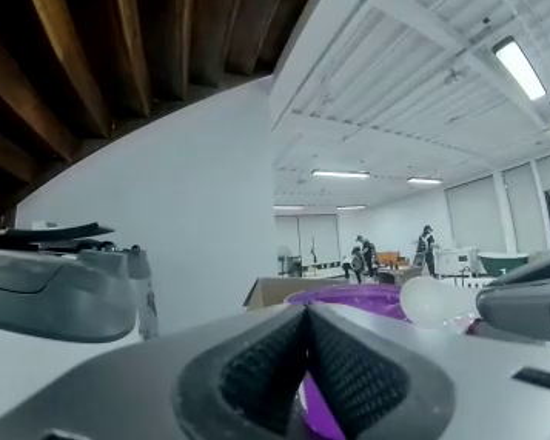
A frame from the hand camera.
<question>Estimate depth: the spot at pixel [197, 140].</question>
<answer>1513mm</answer>
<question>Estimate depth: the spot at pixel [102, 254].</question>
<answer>388mm</answer>
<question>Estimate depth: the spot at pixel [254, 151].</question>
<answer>1701mm</answer>
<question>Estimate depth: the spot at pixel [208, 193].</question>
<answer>1545mm</answer>
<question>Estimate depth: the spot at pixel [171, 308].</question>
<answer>1406mm</answer>
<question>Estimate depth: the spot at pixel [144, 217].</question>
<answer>1366mm</answer>
